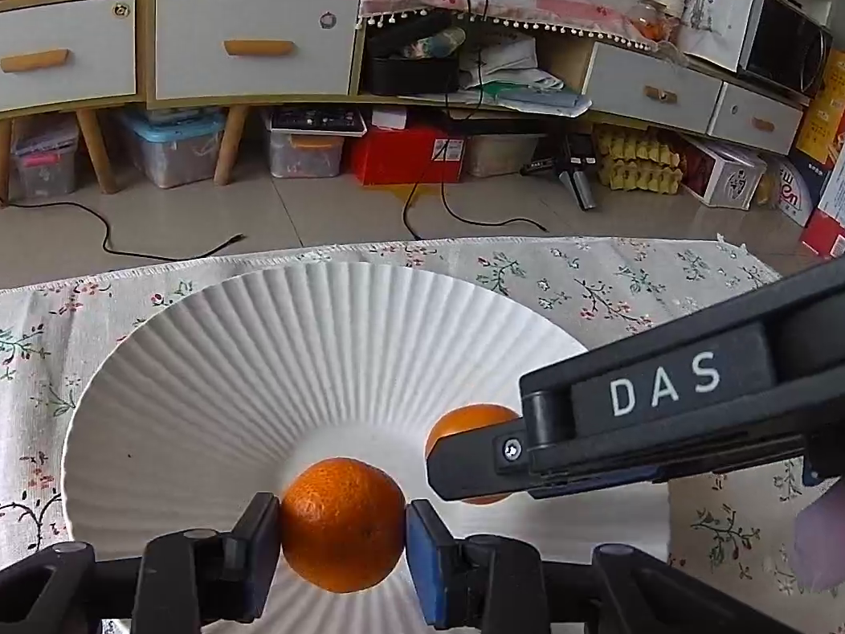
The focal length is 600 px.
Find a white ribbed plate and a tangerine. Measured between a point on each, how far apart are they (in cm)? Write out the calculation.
White ribbed plate: pixel (285, 368), depth ~ 25.0 cm
Tangerine: pixel (343, 509), depth ~ 14.2 cm
Gap in the image plane ~ 4.2 cm
Depth gap = 25.0 - 14.2 = 10.8 cm
Distance = sqrt(gap in the image plane**2 + depth gap**2) = sqrt(4.2**2 + 10.8**2) = 11.6 cm
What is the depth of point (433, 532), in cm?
11.9
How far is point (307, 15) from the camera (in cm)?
90.8
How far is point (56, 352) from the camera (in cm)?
26.8
